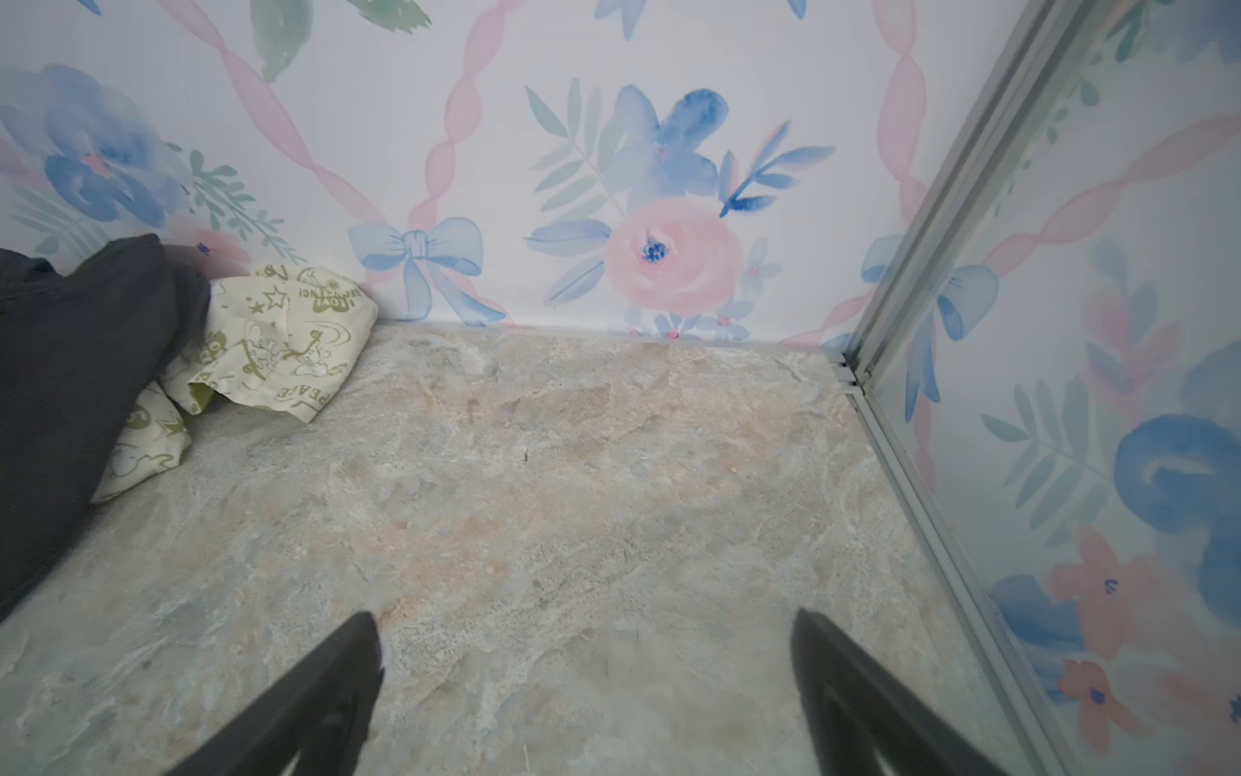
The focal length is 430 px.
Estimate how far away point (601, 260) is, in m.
0.464
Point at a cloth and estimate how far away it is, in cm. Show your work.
Pixel: (291, 319)
Opposite edges: (207, 314), (340, 384)
Size in pixels = √((340 − 207)² + (384 − 314)²) = 150 px
Real size ≈ 14.1 cm
Distance from the camera = focal length × real size / size in pixels = 430 × 14.1 / 150 = 40.4 cm
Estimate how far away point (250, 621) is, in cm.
27.7
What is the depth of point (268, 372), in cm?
39.4
